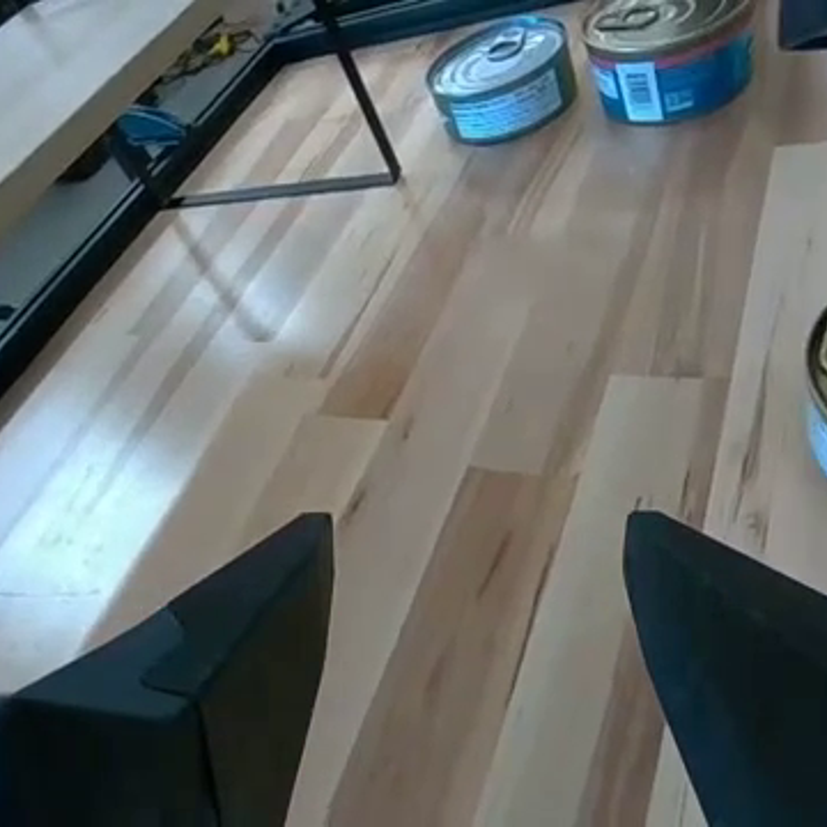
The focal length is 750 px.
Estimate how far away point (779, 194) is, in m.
0.32
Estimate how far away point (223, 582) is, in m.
0.08
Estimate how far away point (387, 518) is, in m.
0.28
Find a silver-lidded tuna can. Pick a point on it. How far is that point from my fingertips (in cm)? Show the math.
Where the fingertips would meet: pixel (489, 550), depth: about 11.0 cm
Silver-lidded tuna can: pixel (499, 79), depth: about 41.2 cm
Forward = object depth - fingertip depth = 41.2 - 11.0 = 30.2 cm
Right of the fingertips: about 3.4 cm
Down from the fingertips: about -20.8 cm
Total distance = sqrt(forward^2 + right^2 + down^2) = sqrt(30.2^2 + 3.4^2 + (-20.8)^2) = 36.8 cm
